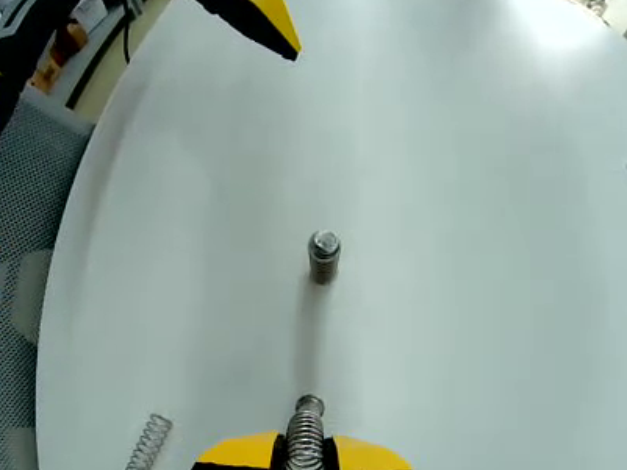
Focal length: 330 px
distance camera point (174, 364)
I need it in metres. The camera is 0.184 metres from point (174, 364).
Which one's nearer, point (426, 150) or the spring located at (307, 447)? The spring located at (307, 447) is nearer.
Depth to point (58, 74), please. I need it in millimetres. I'd say 1181 millimetres.
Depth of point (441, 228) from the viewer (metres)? 0.214 metres or so.
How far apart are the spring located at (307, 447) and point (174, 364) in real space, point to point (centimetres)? ~12.8 centimetres
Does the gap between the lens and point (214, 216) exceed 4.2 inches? yes
